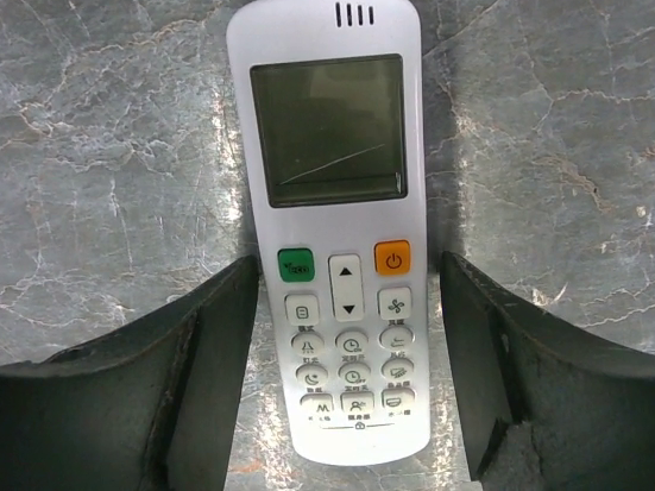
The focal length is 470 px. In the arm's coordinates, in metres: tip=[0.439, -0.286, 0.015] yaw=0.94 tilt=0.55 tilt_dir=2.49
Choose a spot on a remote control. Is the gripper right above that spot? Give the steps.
Remote control: at (329, 218)
Spot straight below the gripper: (347, 267)
Gap right in the picture ≈ -0.004 m
Gap up in the picture ≈ 0.023 m
Picture right, in the arm's axes = (cos(yaw), sin(yaw)) = (cos(0.94), sin(0.94)) = (0.590, 0.808)
Picture up, in the arm's axes = (-sin(yaw), cos(yaw)) = (-0.808, 0.590)
Move = gap right · picture right + gap up · picture up = -0.004 · (0.590, 0.808) + 0.023 · (-0.808, 0.590) = (-0.021, 0.010) m
Goal = tip + move = (0.439, -0.286) + (-0.021, 0.010) = (0.418, -0.276) m
Distance to move = √((-0.021)² + 0.010²) = 0.023 m
Lined up (within 0.02 m)? 0.023 ≥ 0.02, so no
